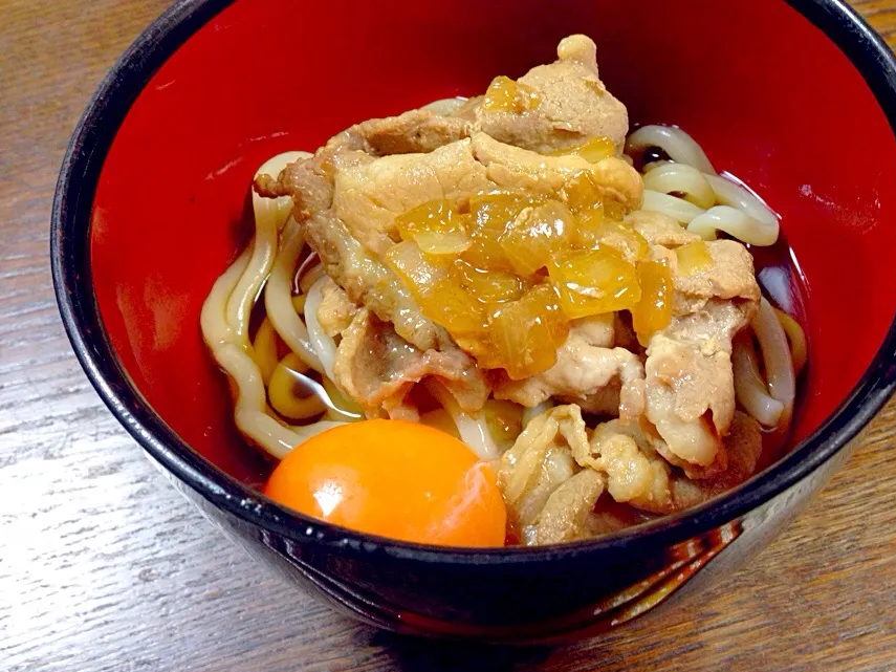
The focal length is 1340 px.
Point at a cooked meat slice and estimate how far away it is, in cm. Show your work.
Pixel: (699, 361)
Edges: (678, 465), (724, 241)
Span in pixels = √((724 - 678)² + (465 - 241)²) = 229 px
Actual span ≈ 3.9 cm
Distance = focal length · actual span / span in pixels = 1340 · 3.9 / 229 = 22.8 cm
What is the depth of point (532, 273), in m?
0.223
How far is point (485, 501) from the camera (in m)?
0.220
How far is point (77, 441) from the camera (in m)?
0.262
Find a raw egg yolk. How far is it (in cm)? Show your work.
Pixel: (393, 484)
Edges: (280, 463), (504, 505)
Span in pixels = √((504 - 280)² + (505 - 463)²) = 228 px
Actual span ≈ 3.7 cm
Distance = focal length · actual span / span in pixels = 1340 · 3.7 / 228 = 21.7 cm
